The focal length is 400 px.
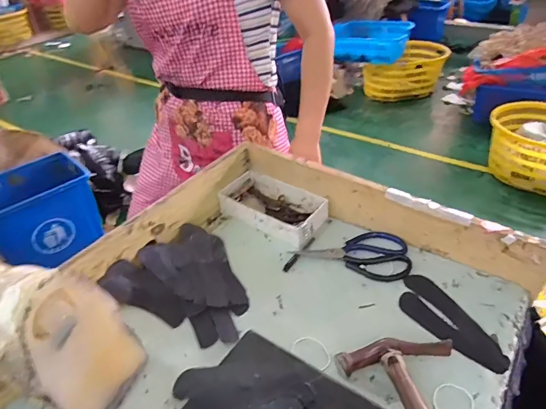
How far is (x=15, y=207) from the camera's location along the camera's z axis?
131.0 cm

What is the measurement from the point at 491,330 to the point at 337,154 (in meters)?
2.01

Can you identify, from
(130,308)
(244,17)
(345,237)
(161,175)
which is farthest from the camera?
(161,175)

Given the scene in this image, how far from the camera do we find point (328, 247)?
0.68 meters

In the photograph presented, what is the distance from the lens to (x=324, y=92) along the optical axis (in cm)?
82.4

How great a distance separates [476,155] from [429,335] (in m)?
1.97

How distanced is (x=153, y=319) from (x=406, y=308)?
1.206 feet

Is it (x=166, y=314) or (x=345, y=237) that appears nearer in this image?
(x=166, y=314)

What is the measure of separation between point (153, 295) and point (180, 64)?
455 millimetres

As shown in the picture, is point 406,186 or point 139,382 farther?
point 406,186

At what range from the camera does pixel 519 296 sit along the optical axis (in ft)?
1.91

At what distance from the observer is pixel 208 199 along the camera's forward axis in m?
0.73

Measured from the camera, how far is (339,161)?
246.9cm

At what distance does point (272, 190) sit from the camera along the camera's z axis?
0.80 metres

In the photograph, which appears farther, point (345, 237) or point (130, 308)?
point (345, 237)

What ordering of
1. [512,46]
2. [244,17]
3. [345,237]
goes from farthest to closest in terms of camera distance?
[512,46], [244,17], [345,237]

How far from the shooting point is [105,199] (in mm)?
1950

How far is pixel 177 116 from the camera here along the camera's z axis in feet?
2.87

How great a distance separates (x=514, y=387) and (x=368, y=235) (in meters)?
0.29

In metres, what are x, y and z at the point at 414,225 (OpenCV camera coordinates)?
(0.227, 0.033, 0.642)

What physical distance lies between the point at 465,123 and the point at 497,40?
50.1cm

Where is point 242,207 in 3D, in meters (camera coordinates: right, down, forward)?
(-0.055, 0.005, 0.725)

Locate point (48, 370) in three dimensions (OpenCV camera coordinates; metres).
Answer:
(-0.220, 0.164, 0.394)
